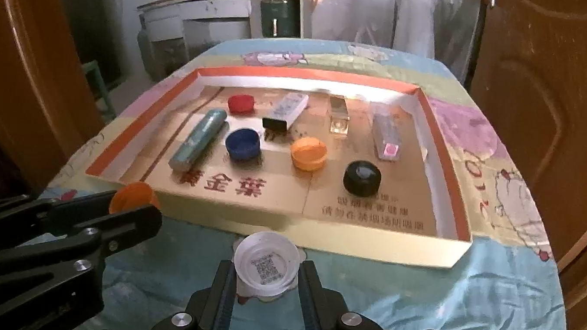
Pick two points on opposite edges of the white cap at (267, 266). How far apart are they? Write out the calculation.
Real size ≈ 3.4 cm
Edges: (263, 300), (272, 231)
Apparent size = sqrt((272 - 263)^2 + (300 - 231)^2) = 70 px
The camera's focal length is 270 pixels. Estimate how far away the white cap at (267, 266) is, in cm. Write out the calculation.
Distance = focal length * real size / apparent size = 270 * 3.4 / 70 = 13.1 cm
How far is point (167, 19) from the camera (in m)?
1.479
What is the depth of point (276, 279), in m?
0.125
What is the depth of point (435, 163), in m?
0.204
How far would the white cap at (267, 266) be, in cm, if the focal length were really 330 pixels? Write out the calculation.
Distance = focal length * real size / apparent size = 330 * 3.4 / 70 = 16.0 cm
